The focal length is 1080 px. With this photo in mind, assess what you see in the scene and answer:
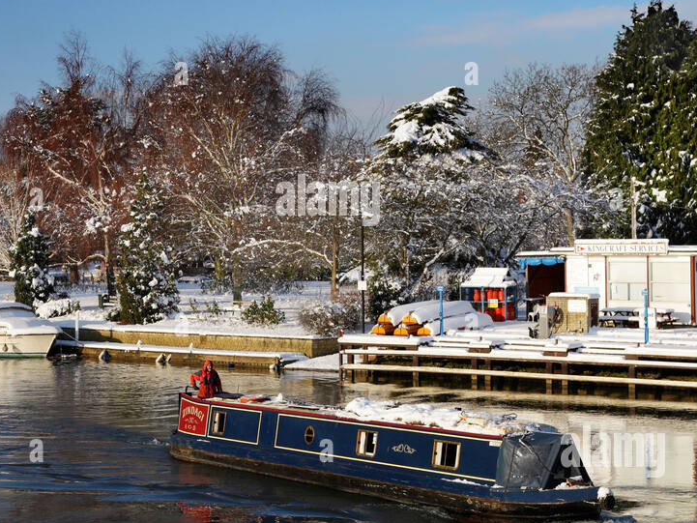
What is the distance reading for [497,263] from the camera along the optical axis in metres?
52.5

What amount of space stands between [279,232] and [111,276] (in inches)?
547

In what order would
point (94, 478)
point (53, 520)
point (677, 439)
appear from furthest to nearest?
point (677, 439) > point (94, 478) > point (53, 520)

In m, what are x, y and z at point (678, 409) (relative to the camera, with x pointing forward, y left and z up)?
(32.49, -9.85, -4.42)

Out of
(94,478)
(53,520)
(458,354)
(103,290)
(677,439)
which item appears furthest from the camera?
(103,290)

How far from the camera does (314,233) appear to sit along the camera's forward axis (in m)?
51.3

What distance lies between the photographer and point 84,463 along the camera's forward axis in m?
25.2

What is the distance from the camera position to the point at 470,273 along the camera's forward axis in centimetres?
5051

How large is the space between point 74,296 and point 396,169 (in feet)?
76.4

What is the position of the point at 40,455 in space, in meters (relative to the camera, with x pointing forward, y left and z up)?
(26.01, 7.47, -4.70)

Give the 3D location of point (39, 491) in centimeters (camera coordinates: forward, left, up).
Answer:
(2245, 646, -480)

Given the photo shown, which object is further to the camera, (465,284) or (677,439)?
(465,284)

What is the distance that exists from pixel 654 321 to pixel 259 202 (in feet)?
78.6

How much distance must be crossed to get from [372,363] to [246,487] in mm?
16602

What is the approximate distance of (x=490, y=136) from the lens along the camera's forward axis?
7133cm

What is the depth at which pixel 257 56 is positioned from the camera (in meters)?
63.5

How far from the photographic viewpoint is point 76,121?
69.2 m

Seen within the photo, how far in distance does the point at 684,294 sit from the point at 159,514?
27134 millimetres

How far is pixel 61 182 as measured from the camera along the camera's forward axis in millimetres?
72813

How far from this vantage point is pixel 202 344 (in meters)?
46.9

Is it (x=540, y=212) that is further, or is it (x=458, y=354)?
(x=540, y=212)

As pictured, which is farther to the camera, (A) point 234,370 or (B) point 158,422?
(A) point 234,370

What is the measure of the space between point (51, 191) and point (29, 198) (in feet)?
5.59
